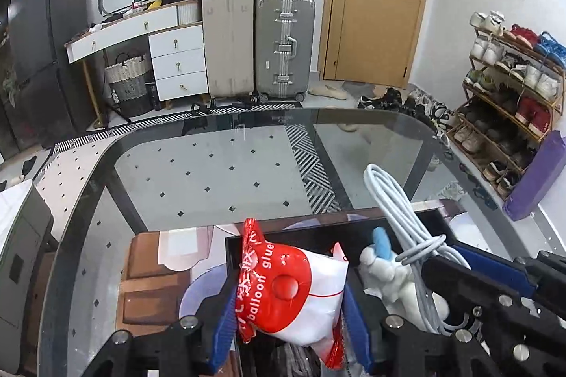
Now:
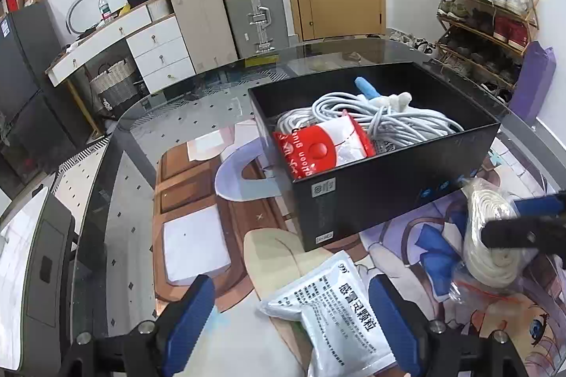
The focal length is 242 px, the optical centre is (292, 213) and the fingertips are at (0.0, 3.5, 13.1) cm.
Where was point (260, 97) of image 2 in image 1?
[234, 244]
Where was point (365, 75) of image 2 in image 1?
[386, 224]
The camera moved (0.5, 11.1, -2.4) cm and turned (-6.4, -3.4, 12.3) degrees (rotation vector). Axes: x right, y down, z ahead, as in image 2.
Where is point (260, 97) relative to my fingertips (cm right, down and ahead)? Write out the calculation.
Match in image 1: (234, 244)
Lens distortion: too large to triangulate
Depth ≈ 18.6 cm
Right of the camera ≈ -2.7 cm
Down from the camera ≈ -9.8 cm
Offset = (right, down, depth) − fingertips = (-2.7, -9.8, 18.6) − (0.0, 3.5, 13.1) = (-2.7, -13.3, 5.5) cm
Would closing now pinch that exact spot? no
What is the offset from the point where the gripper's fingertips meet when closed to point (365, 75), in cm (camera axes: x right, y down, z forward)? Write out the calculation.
Match in image 1: (386, 224)
Lens distortion: too large to triangulate
Depth ≈ 19.8 cm
Right of the camera ≈ 7.1 cm
Down from the camera ≈ -13.2 cm
Offset = (right, down, depth) − fingertips = (7.1, -13.2, 19.8) − (0.0, 3.5, 13.1) = (7.1, -16.7, 6.7) cm
Would closing now pinch that exact spot? no
